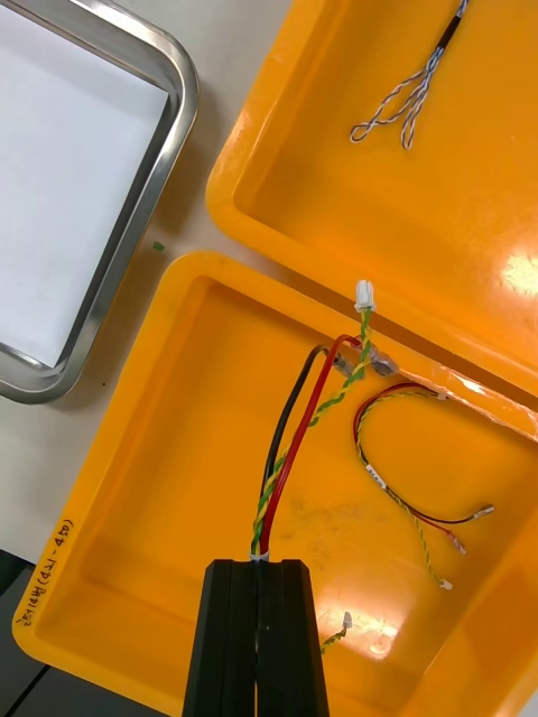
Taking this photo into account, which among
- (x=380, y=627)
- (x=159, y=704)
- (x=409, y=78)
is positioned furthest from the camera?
(x=380, y=627)

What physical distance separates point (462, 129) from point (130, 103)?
0.725 ft

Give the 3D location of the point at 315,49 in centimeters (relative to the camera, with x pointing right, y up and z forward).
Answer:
(3.3, 18.4, 26.0)

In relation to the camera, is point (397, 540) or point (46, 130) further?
point (397, 540)

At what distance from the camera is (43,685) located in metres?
0.43

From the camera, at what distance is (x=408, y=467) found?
33.8cm

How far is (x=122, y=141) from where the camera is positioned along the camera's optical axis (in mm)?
299

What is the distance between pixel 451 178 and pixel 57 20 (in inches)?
10.82

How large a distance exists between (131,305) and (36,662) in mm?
379

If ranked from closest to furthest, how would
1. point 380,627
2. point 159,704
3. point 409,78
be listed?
point 409,78 < point 159,704 < point 380,627

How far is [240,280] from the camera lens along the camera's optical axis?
250 millimetres

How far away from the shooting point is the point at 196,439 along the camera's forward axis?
33.9 centimetres

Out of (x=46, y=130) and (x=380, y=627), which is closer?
(x=46, y=130)

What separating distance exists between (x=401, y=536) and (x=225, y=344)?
0.21 metres

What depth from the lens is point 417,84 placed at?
0.930ft

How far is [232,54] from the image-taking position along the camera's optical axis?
11.35 inches

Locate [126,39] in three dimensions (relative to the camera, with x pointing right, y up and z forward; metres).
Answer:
(-0.081, 0.194, 0.266)

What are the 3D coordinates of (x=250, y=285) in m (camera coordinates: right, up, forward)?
(-0.005, 0.041, 0.250)

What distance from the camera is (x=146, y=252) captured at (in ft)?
1.03

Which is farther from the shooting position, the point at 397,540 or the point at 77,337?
the point at 397,540

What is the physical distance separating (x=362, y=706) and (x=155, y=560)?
0.22m

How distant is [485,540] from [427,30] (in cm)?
36.8

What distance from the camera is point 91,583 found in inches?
14.19
